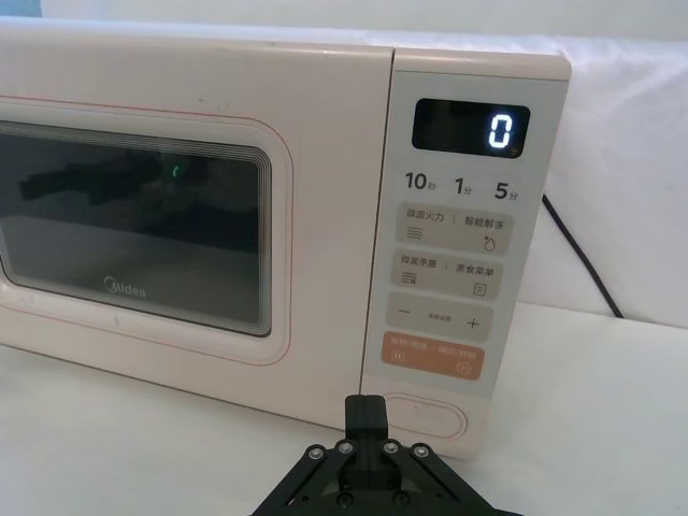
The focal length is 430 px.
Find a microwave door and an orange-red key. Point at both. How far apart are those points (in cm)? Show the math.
Microwave door: at (162, 215), depth ≈ 27.6 cm
Orange-red key: at (432, 355), depth ≈ 25.5 cm
Offset in the image plane ≈ 19.3 cm
Depth offset = 27.6 − 25.5 = 2.1 cm
Total distance = √(offset in the image plane² + depth offset²) = √(19.3² + 2.1²) = 19.4 cm
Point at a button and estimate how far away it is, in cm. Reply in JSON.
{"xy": [425, 416], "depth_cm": 27.3}
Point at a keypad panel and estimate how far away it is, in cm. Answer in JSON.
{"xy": [452, 215], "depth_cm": 22.2}
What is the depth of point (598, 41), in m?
0.424
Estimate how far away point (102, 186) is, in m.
0.280
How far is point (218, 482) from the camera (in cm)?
26.7
